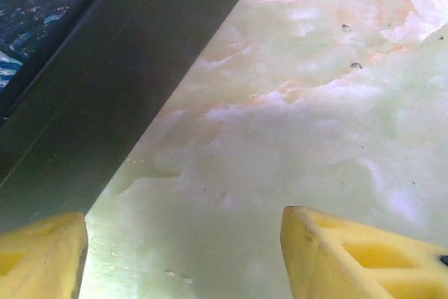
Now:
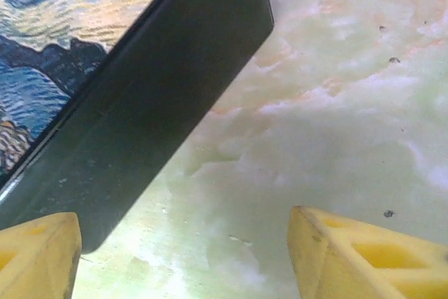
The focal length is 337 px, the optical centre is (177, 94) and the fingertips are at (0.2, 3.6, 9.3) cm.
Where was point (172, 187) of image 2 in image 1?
[96, 209]
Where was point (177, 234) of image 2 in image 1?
[101, 269]
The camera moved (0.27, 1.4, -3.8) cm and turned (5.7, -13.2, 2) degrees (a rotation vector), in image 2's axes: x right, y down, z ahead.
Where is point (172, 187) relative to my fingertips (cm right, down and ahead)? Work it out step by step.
Match in image 1: (96, 209)
Lens distortion: small
Without the rotation = (96, 209) rotated by (-5.7, 13.2, -2) degrees = (178, 246)
Disparity in y = 246 - 187 = 59 px
Pixels from centre = 246 - 94 = 152 px
Depth = (focal length × move down - pixels from centre × move ahead) / disparity = (337 × 1.4 - 152 × (-3.8)) / 59 = (471.8 - (-577.6)) / 59 = 1049.4 / 59 = 17.8 cm
Right of the camera = (x - centre x) × depth / focal length = (172 - 177) × 17.8 / 337 = -0.3 cm
Down from the camera = (y - centre y) × depth / focal length = (187 - 94) × 17.8 / 337 = 4.9 cm
From the fingertips = (right, down, depth) - fingertips = (-0.3, 4.9, 17.8) - (0.2, 3.6, 9.3) = (-0.5, 1.3, 8.5) cm
Between the fingers? no
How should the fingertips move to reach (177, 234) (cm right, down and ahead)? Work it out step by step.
Match in image 1: (101, 269)
Lens distortion: small
Without the rotation = (101, 269) rotated by (-5.7, 13.2, -2) degrees = (185, 311)
Disparity in y = 311 - 234 = 77 px
Pixels from centre = 311 - 94 = 217 px
Depth = (focal length × move down - pixels from centre × move ahead) / disparity = (337 × 1.4 - 217 × (-3.8)) / 77 = (471.8 - (-824.6)) / 77 = 1296.4 / 77 = 16.8 cm
Right of the camera = (x - centre x) × depth / focal length = (177 - 177) × 16.8 / 337 = 0.0 cm
Down from the camera = (y - centre y) × depth / focal length = (234 - 94) × 16.8 / 337 = 7.0 cm
From the fingertips = (right, down, depth) - fingertips = (0.0, 7.0, 16.8) - (0.2, 3.6, 9.3) = (-0.2, 3.4, 7.5) cm
Between the fingers? no
